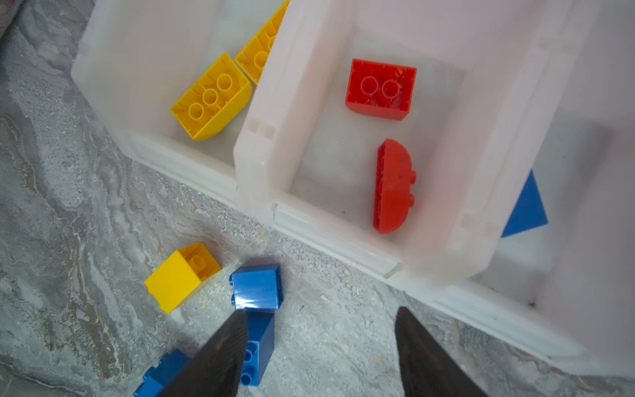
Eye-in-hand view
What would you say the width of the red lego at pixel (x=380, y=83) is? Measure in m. 0.048
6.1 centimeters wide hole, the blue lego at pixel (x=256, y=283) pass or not Yes.
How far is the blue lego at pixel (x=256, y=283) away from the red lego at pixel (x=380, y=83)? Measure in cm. 18.1
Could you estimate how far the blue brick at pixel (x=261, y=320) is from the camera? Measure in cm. 18.9
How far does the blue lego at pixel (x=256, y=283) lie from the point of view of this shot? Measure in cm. 18.7
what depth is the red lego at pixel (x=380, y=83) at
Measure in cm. 17.4
